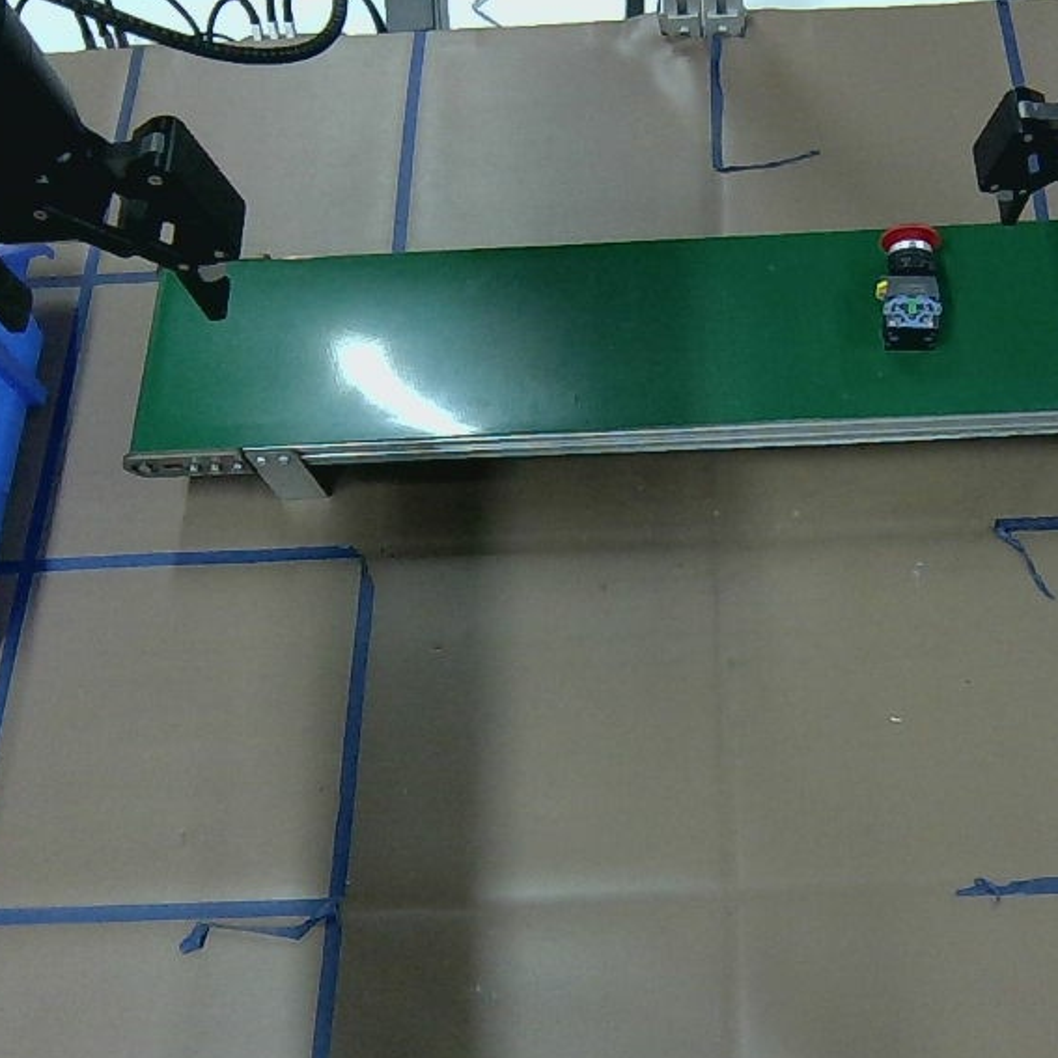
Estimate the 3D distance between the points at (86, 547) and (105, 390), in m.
0.127
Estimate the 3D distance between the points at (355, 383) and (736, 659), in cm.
31.3
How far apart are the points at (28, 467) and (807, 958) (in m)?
0.644
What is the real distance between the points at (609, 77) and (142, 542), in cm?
51.6
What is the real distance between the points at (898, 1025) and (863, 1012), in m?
0.021
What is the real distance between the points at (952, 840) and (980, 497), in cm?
23.5
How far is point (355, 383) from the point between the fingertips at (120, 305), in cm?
28.4
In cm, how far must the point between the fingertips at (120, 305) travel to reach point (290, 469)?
31.5
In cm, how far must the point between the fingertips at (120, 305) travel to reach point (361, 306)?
31.9
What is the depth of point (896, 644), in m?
0.844
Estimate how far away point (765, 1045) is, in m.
0.746
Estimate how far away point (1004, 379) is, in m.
0.841
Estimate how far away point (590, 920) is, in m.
0.783
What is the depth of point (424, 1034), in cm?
76.7
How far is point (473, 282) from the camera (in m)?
0.900
